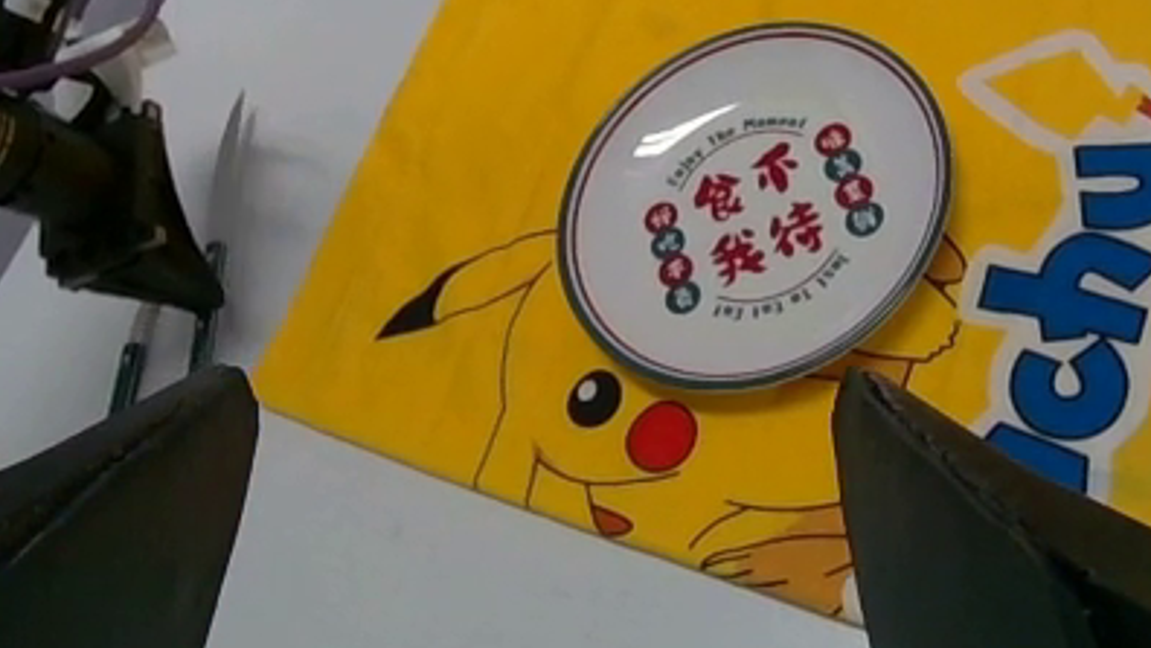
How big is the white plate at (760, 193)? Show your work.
Actual size ≈ 19.5 cm
Edge pixels: (565, 206), (946, 206)
Apparent size = 946 − 565 = 381 px
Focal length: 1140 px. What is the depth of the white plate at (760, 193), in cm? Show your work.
Distance = focal length × actual size / apparent size = 1140 × 19.5 / 381 = 58.3 cm
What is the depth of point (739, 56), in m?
0.595
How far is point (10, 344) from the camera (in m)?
0.811
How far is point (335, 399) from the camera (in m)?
0.639
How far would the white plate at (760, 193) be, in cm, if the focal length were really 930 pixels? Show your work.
Distance = focal length × actual size / apparent size = 930 × 19.5 / 381 = 47.6 cm
